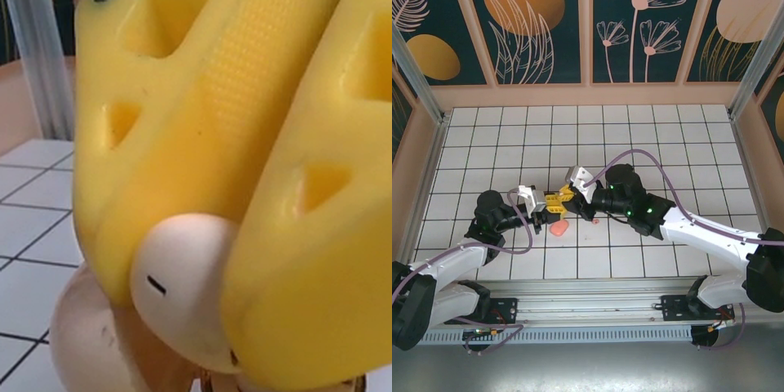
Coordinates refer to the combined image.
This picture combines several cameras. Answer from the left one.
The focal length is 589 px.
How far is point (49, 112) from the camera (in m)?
0.870
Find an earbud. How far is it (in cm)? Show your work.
Position in the image: (183, 288)
Edge pixels: (180, 216), (183, 357)
Size in pixels = √((183 - 180)² + (357 - 216)²) = 141 px
Actual size ≈ 1.5 cm
Depth = focal length · actual size / size in pixels = 589 · 1.5 / 141 = 6.3 cm
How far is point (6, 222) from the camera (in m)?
0.623
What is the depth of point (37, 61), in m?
0.835
